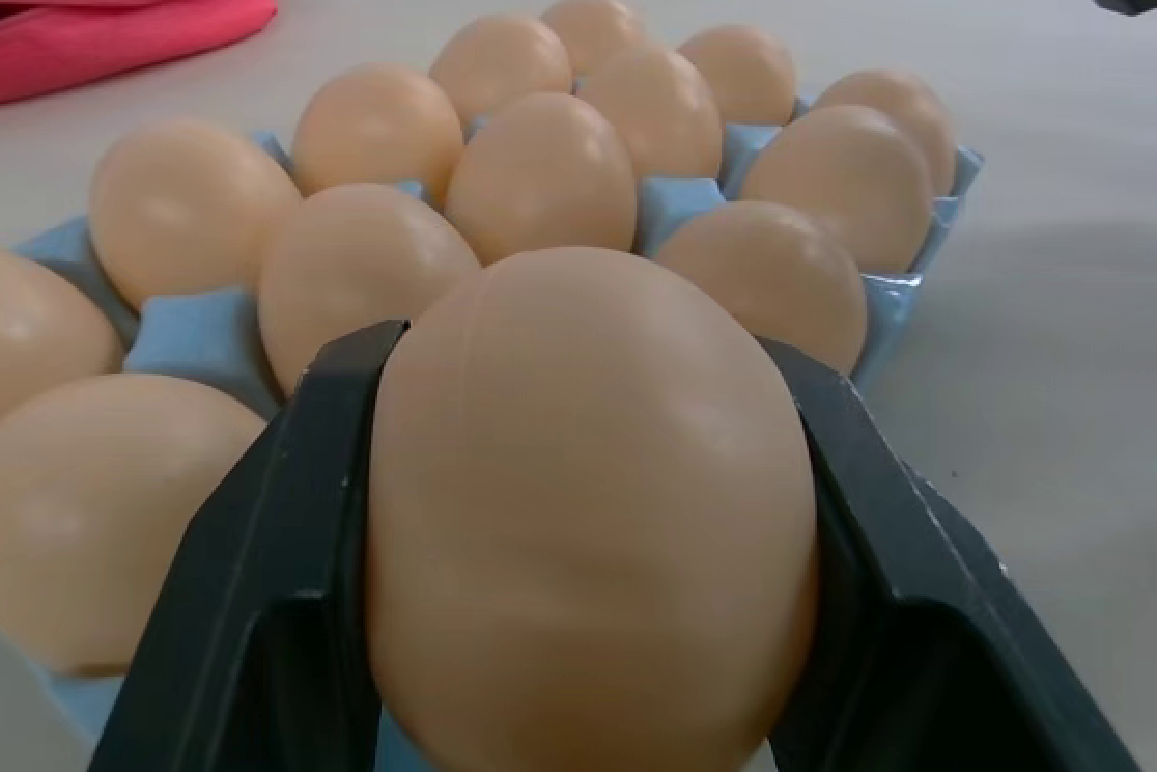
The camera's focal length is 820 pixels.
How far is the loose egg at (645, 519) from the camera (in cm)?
6.3
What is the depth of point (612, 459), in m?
0.061
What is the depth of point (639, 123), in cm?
18.2
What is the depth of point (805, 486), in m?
0.064
